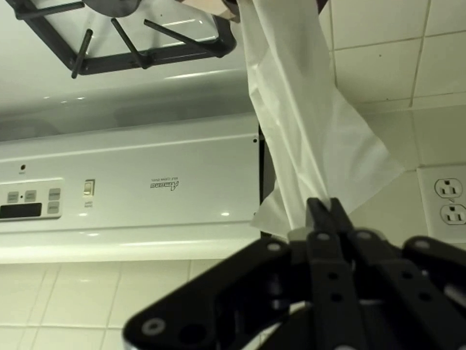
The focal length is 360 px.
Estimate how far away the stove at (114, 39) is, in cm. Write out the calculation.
Physical span ≈ 27.1 cm
Opposite edges: (40, 39), (234, 39)
Span in pixels = 234 − 40 = 194 px
Depth = focal length × physical span ÷ span in pixels = 360 × 27.1 ÷ 194 = 50.3 cm
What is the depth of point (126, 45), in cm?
47.9
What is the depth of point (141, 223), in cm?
44.1
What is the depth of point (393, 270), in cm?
10.0
